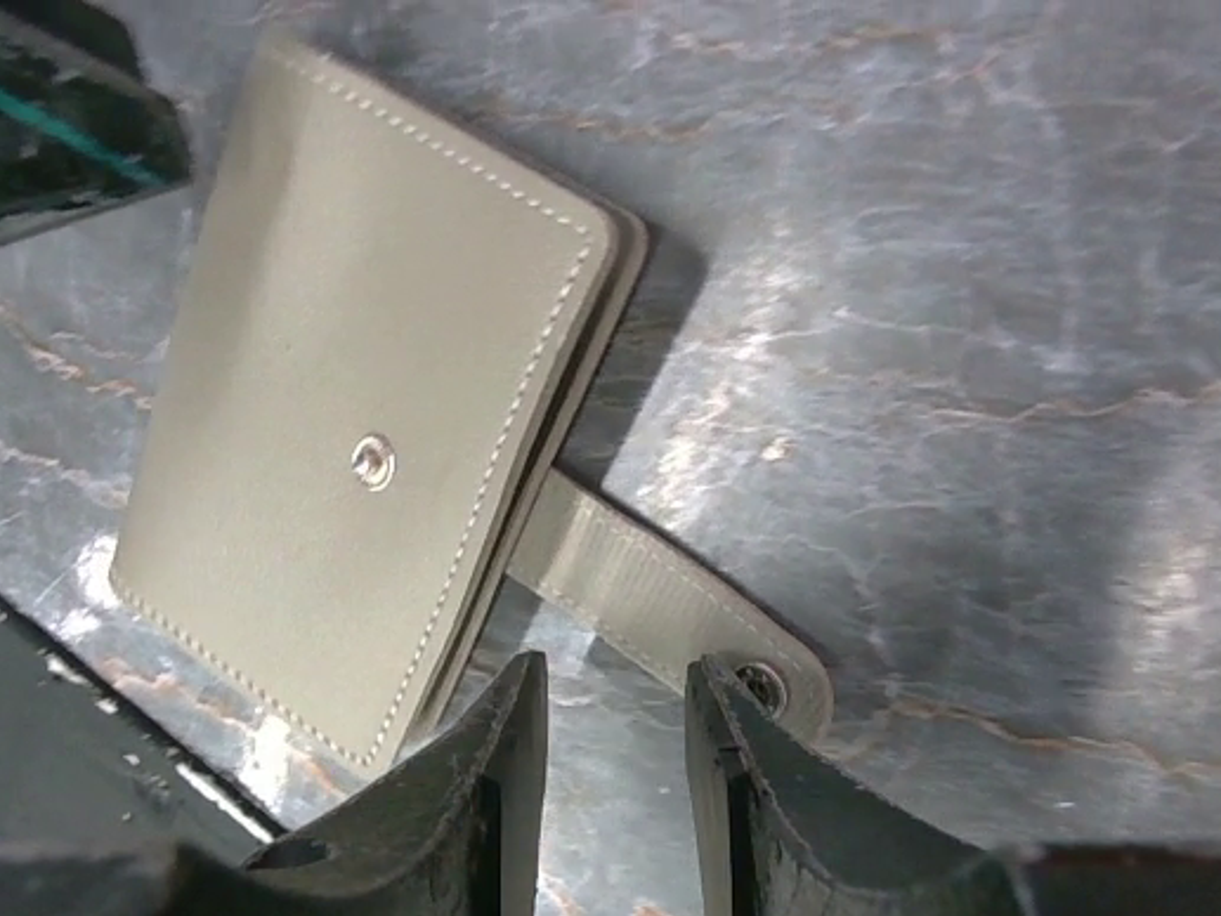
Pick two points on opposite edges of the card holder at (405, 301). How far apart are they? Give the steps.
Real span ≈ 12.6 cm
Opposite edges: (177, 321), (821, 665)
Apparent span = sqrt((821 - 177)^2 + (665 - 321)^2) = 730 px
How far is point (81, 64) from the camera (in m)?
0.12
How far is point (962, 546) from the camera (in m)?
0.13
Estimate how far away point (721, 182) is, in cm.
13.9
